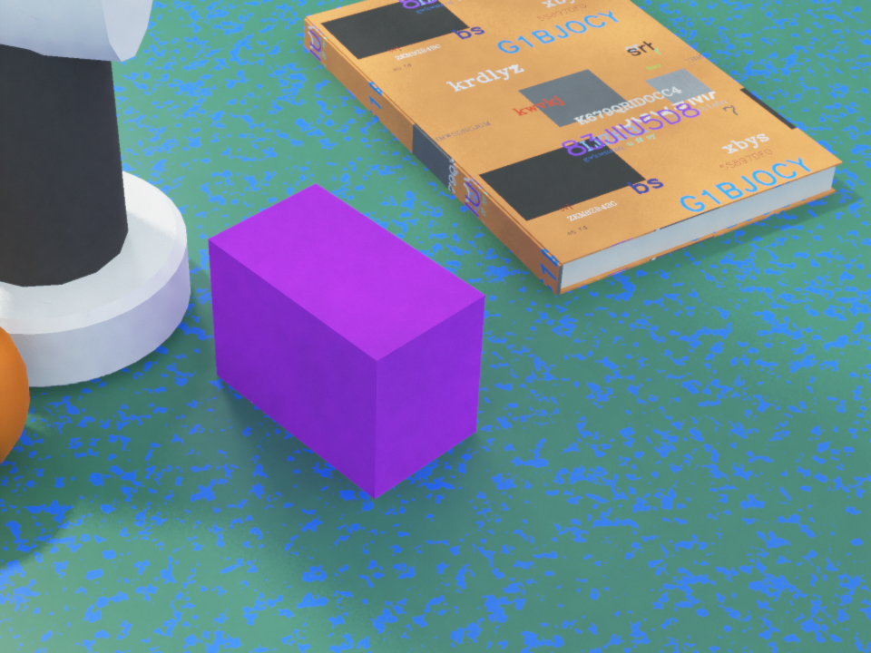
**Which is further off, the book near column 572, row 126 or the surface at column 137, row 291?**
I think the book near column 572, row 126.

**Which is further off, the surface at column 444, row 116 or the surface at column 457, row 281?**
I think the surface at column 444, row 116.

**what is distance between the book near column 572, row 126 and the block near column 347, row 336**
About 24.0 centimeters.

